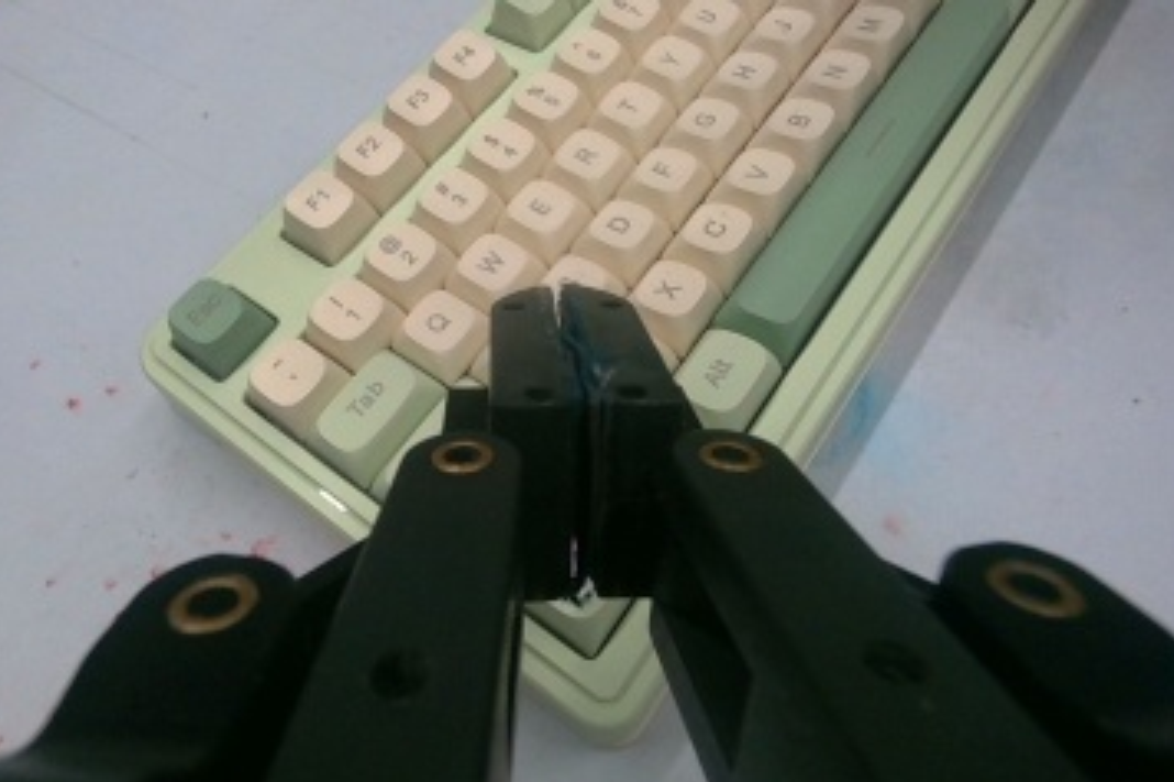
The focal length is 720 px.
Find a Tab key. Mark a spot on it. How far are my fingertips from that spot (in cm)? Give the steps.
Where the fingertips would meet: at (549, 365), depth ≈ 10.8 cm
Tab key: at (367, 397), depth ≈ 15.0 cm
Forward = object depth - fingertip depth = 15.0 - 10.8 = 4.2 cm
Right of the fingertips ≈ -3.6 cm
Down from the fingertips ≈ 0.5 cm
Straight-line distance = √(forward² + right² + down²) = √(4.2² + (-3.6)² + 0.5²) = 5.6 cm
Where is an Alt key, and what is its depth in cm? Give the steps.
Location: (723, 364)
Edges: (692, 357), (761, 403)
Size in pixels = √((761 - 692)² + (403 - 357)²) = 83 px
True size ≈ 1.6 cm
Distance = focal length × true size / size in pixels = 720 × 1.6 / 83 = 13.9 cm
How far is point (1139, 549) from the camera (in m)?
0.14
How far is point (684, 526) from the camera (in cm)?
7.1
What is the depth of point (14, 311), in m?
0.23
